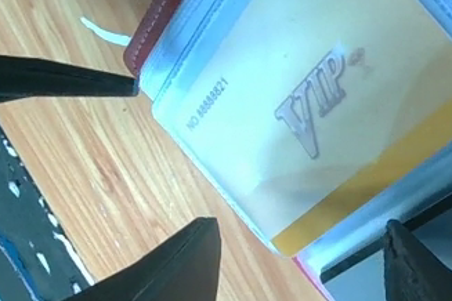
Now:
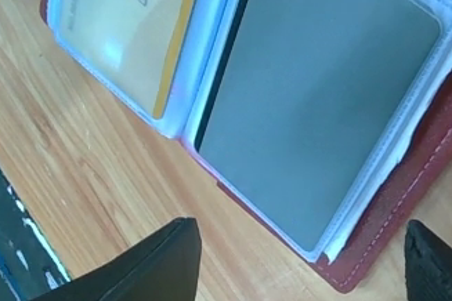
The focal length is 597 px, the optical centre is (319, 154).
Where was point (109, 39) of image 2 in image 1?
[246, 162]
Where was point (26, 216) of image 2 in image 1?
[59, 231]
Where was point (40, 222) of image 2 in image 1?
[77, 244]
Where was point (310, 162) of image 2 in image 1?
out of view
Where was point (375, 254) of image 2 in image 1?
out of view
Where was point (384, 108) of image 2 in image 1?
out of view
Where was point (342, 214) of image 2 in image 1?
out of view
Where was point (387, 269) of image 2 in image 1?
out of view
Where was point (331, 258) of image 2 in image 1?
out of view
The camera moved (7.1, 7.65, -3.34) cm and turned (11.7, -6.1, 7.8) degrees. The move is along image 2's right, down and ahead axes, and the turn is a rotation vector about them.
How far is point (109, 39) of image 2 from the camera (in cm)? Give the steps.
Same point in image 1: (246, 162)
Lens distortion: small
With the camera's turn undone = (246, 162) rotated by (-11.7, 6.1, -7.8) degrees = (319, 291)
Disparity in y = 291 - 39 = 252 px
Pixels from centre = 291 - 154 = 137 px
Depth = (focal length * move down - pixels from centre * move ahead) / disparity = (597 * 7.65 - 137 * (-3.34)) / 252 = (4567.05 - (-457.58)) / 252 = 5024.63 / 252 = 19.9 cm
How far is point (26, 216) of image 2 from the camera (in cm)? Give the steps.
Same point in image 1: (59, 231)
Lens distortion: small
With the camera's turn undone = (59, 231) rotated by (-11.7, 6.1, -7.8) degrees = (141, 386)
Disparity in y = 386 - 216 = 170 px
Pixels from centre = 386 - 154 = 232 px
Depth = (focal length * move down - pixels from centre * move ahead) / disparity = (597 * 7.65 - 232 * (-3.34)) / 170 = (4567.05 - (-774.88)) / 170 = 5341.93 / 170 = 31.4 cm
